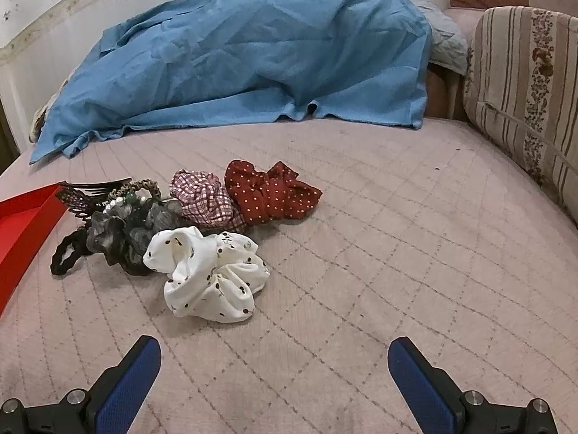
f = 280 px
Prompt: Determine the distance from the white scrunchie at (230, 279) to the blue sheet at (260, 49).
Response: Somewhere around 18.9 inches.

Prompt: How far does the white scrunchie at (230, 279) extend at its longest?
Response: I'd say 3.2 inches.

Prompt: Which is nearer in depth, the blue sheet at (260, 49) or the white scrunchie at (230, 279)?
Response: the white scrunchie

